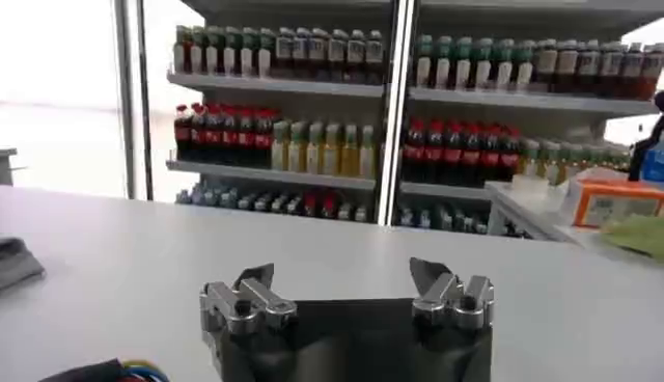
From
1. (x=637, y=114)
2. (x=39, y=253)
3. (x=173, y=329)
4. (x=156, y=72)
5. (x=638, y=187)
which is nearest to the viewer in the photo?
(x=173, y=329)

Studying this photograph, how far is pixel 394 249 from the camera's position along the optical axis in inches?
20.67

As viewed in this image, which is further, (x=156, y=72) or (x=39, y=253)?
(x=156, y=72)

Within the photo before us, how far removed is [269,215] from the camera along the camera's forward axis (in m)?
0.638

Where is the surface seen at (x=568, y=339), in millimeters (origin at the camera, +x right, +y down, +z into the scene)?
(227, 139, 333)

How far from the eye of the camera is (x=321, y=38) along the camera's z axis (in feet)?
4.354

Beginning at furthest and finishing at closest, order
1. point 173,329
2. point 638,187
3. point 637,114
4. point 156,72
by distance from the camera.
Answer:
1. point 156,72
2. point 637,114
3. point 638,187
4. point 173,329

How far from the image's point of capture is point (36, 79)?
2.166 m

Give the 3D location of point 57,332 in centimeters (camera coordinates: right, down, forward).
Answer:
(-23.8, 11.5, 29.1)

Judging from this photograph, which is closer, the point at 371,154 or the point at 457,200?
the point at 371,154

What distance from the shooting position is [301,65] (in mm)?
1362

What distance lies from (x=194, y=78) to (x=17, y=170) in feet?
6.218

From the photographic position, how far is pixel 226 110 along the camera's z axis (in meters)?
1.425

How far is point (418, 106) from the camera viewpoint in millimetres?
1532

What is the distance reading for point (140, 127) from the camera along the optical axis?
2.124 metres

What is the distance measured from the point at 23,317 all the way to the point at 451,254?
1.653 feet

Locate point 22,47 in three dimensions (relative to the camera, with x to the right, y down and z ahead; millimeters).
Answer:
(-1959, -937, 2131)

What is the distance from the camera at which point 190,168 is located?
1.446m

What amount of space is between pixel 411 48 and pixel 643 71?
828 millimetres

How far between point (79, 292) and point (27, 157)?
2.693 metres

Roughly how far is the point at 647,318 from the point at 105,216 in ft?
2.530

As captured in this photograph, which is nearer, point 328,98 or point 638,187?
point 638,187

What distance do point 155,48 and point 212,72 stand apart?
2.955ft
